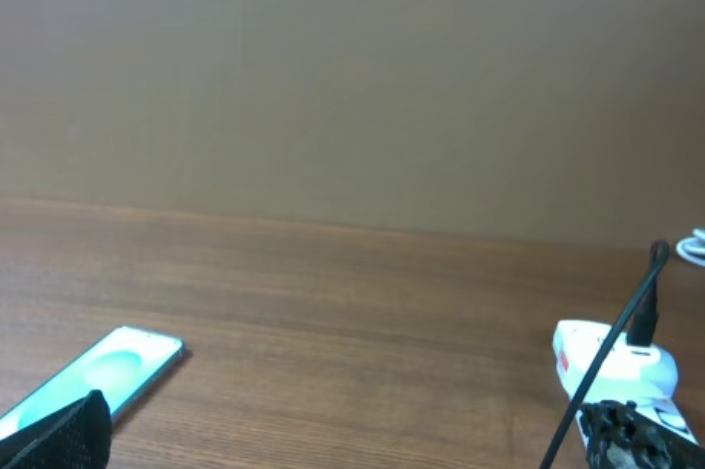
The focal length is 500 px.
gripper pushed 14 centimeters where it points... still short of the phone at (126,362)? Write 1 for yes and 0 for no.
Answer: 1
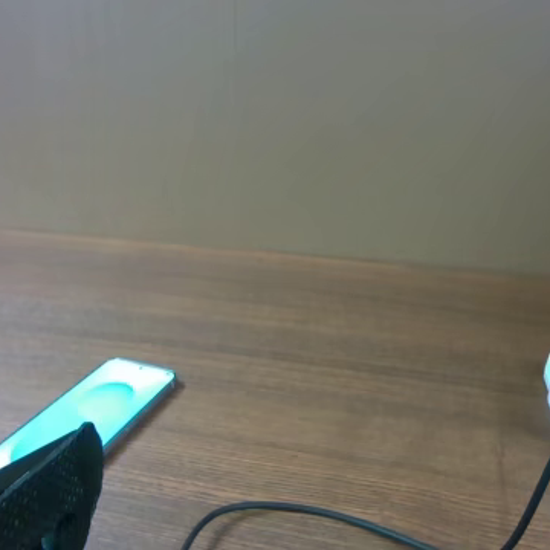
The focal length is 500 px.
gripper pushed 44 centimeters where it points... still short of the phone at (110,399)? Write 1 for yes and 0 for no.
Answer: 0
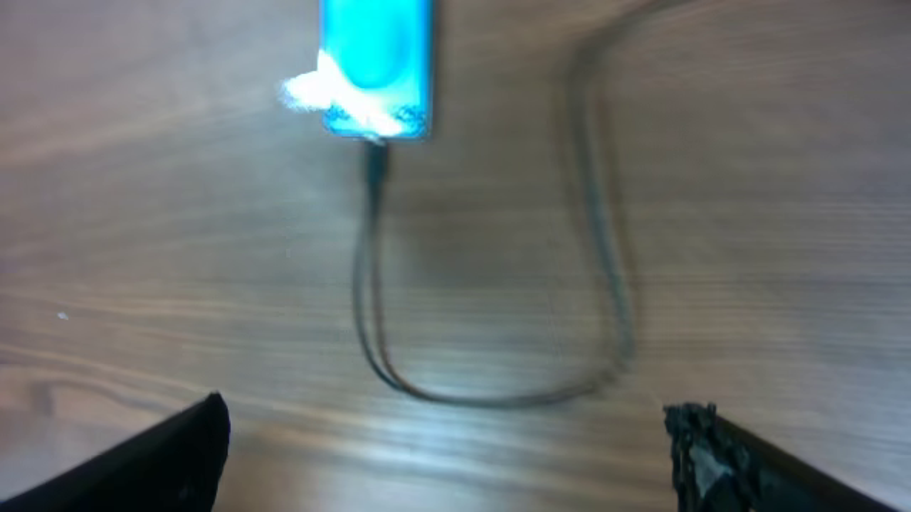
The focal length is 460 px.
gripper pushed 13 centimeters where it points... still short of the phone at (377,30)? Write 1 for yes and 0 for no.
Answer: 1
